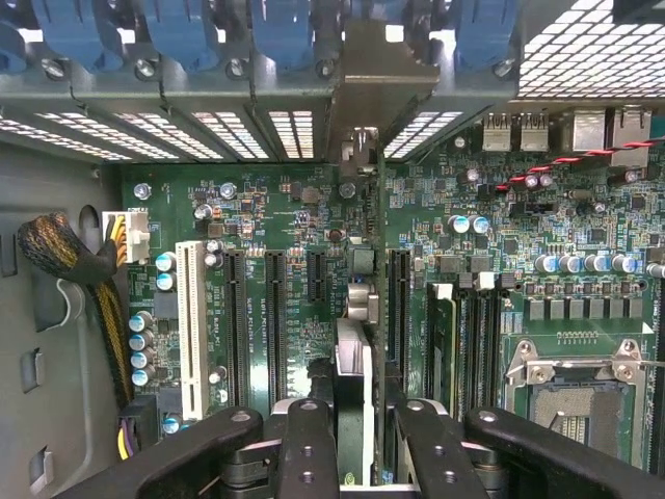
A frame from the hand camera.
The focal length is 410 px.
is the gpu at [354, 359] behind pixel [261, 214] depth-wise no
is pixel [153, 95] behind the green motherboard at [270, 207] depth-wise no
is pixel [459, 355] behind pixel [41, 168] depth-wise yes
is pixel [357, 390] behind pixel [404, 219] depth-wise no
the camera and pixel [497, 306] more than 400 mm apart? no
